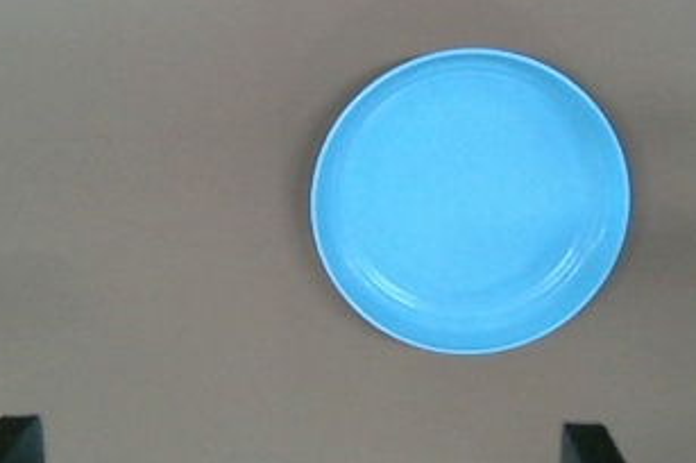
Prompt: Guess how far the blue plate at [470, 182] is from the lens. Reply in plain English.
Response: Along the camera's viewing axis, the blue plate at [470, 182] is 56.2 cm out.

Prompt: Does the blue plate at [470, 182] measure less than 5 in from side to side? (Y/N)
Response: N

